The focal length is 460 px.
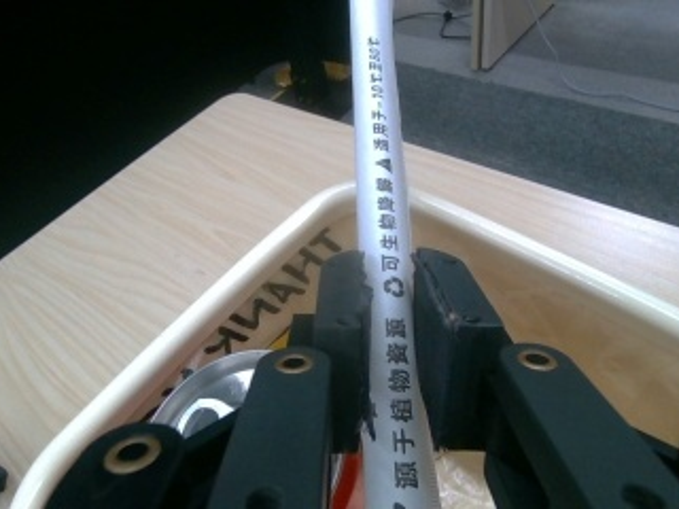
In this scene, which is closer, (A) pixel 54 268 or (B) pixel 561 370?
(B) pixel 561 370

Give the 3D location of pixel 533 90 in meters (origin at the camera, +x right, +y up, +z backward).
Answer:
(0.630, 0.534, -1.482)

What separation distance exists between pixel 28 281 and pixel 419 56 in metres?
1.65

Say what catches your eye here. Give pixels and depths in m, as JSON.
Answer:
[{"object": "long white paper-wrapped straw", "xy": [385, 264], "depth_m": 0.096}]

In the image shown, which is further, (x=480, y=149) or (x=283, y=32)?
(x=283, y=32)

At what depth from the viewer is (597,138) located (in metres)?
1.29

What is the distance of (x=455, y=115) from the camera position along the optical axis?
57.82 inches

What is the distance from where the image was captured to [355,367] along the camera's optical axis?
0.07m

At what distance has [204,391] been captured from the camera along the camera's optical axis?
0.354 ft

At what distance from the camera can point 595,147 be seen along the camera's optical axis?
4.163 ft

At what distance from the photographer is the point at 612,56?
152.4 centimetres

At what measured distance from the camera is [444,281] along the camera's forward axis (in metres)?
0.09

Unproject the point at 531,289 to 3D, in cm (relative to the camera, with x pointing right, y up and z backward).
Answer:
(6.1, -1.1, -14.7)

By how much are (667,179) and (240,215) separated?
3.934 ft

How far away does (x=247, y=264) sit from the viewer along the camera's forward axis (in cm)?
15.6

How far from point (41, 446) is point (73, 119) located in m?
0.98

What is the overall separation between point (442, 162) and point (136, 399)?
1.058ft

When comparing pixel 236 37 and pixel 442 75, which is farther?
pixel 442 75
